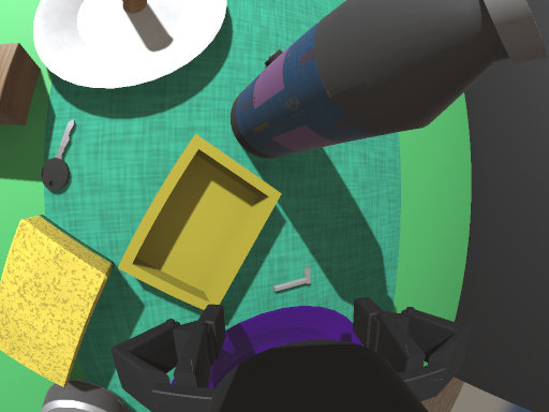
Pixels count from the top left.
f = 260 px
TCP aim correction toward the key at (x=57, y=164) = left 16.0 centimetres and up 9.7 centimetres
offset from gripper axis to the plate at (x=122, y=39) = left 12.4 centimetres and up 19.4 centimetres
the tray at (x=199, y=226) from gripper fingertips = 9.2 centimetres
